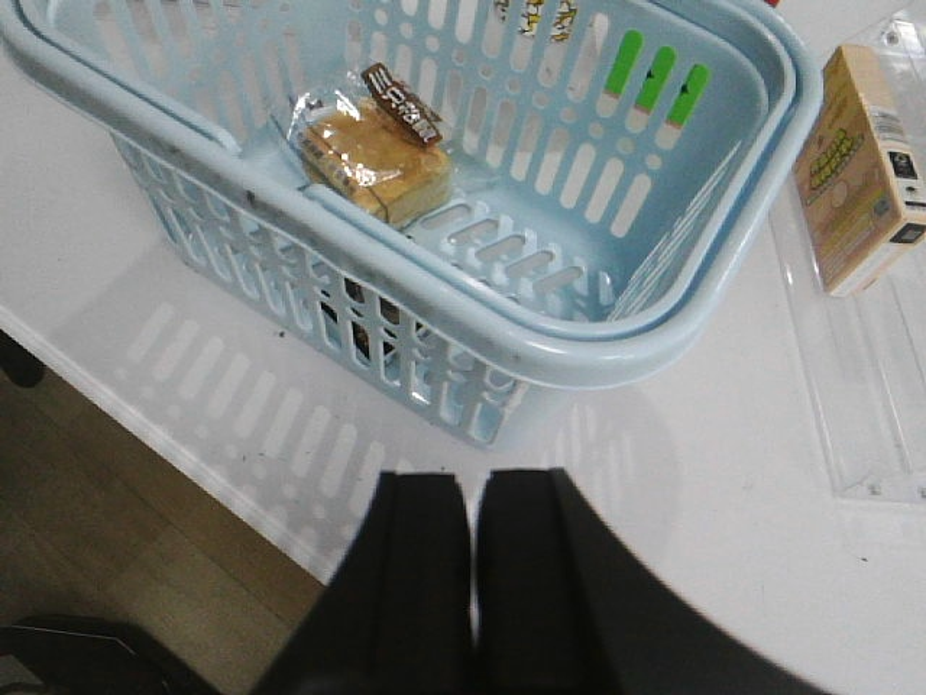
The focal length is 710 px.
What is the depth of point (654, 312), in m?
0.241
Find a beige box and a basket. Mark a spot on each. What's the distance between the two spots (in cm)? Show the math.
Beige box: at (857, 170), depth ≈ 45.9 cm
Basket: at (628, 133), depth ≈ 40.2 cm
Offset across the image ≈ 15.9 cm
Depth offset = 45.9 - 40.2 = 5.7 cm
Distance = sqrt(offset across the image^2 + depth offset^2) = sqrt(15.9^2 + 5.7^2) = 16.9 cm
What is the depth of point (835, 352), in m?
0.470
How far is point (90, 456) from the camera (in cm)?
115.5
